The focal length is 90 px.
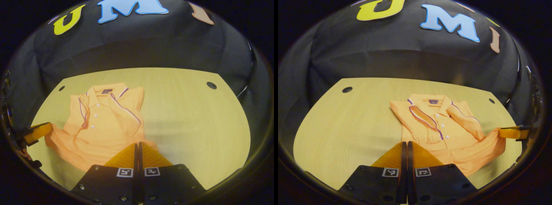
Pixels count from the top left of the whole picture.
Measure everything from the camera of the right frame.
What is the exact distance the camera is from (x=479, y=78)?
1.799 ft

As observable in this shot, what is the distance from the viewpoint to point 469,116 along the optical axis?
0.290 metres

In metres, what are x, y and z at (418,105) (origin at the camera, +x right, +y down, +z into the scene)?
(0.012, 0.014, 0.336)

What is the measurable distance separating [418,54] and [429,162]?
0.522 metres

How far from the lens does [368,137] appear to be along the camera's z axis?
21.0 centimetres

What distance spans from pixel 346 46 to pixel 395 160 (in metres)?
0.689

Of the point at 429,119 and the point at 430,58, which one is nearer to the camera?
the point at 429,119

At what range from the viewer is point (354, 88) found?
0.389m

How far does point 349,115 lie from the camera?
0.844 feet

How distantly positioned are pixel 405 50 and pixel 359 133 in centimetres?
49.0

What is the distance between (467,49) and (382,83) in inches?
22.48

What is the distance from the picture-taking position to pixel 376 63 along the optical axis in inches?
17.92

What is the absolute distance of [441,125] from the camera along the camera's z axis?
0.272 m

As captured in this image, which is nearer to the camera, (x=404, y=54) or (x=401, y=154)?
(x=401, y=154)

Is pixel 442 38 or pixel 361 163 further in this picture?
pixel 442 38

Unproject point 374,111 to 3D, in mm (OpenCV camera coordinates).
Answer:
(-140, 33, 294)

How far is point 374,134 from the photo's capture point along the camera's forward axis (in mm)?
221

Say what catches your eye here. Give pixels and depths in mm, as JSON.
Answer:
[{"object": "wooden table", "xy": [352, 122], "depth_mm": 238}, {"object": "orange polo shirt", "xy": [452, 133], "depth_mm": 252}]
